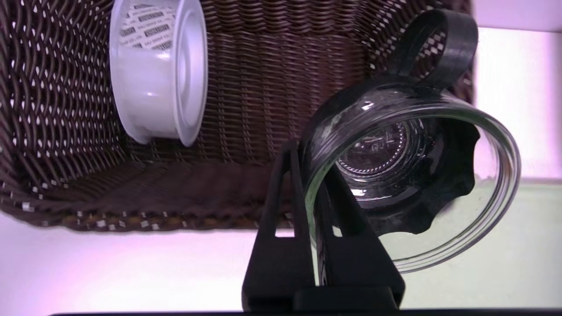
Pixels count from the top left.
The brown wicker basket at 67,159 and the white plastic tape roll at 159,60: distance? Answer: The estimated distance from the white plastic tape roll at 159,60 to the brown wicker basket at 67,159 is 4.2 in.
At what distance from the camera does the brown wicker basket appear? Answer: The brown wicker basket sits 7.8 in from the camera.
